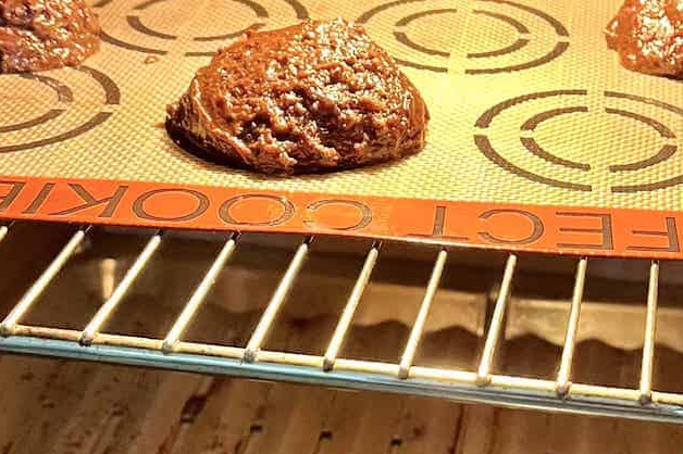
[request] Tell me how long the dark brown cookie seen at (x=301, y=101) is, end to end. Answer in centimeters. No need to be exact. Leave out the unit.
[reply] 8
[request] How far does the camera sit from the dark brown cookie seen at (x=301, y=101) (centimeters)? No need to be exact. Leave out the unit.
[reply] 54
